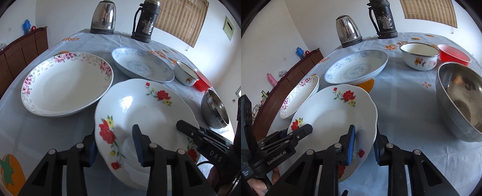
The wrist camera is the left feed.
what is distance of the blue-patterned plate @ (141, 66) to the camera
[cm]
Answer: 26.6 cm.
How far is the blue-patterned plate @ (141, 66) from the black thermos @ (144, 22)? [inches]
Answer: Straight line: 16.6 in.
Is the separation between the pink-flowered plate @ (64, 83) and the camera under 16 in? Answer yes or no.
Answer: yes
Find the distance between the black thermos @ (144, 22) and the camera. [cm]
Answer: It's roughly 44.1 cm from the lens.
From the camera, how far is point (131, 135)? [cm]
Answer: Looks like 12.6 cm.
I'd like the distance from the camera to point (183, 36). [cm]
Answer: Around 140.3 cm.
